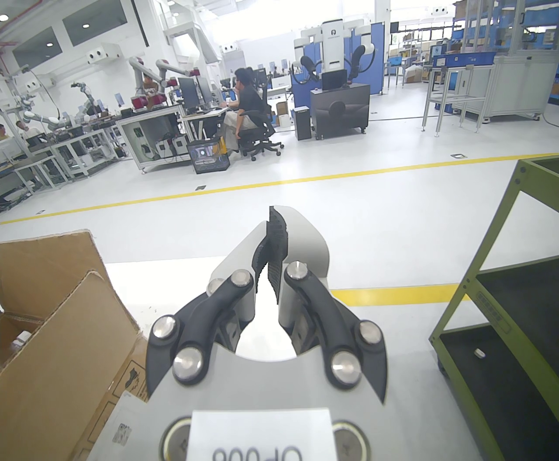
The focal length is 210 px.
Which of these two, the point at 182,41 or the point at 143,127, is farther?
the point at 182,41

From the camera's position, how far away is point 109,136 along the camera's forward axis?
433.9 cm

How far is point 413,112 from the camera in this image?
3.529 metres

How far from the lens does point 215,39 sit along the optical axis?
5.114 meters

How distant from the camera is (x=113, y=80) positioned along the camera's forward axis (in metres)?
4.790

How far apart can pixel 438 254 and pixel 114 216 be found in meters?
3.041

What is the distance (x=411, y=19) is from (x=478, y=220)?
638.9 centimetres

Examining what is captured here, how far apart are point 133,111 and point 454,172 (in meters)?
4.376

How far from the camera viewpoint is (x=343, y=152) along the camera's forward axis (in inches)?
106.79

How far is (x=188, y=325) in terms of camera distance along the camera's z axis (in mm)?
69

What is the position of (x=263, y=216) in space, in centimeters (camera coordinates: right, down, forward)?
(-8.5, -6.2, 181.6)

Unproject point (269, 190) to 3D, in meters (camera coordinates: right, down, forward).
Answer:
(-0.034, -0.350, 2.210)

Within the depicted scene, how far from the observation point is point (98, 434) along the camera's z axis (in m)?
0.164

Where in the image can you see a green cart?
(502,314)

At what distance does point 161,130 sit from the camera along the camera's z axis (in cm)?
337.3

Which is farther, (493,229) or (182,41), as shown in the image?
(182,41)

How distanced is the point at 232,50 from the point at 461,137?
541.0cm
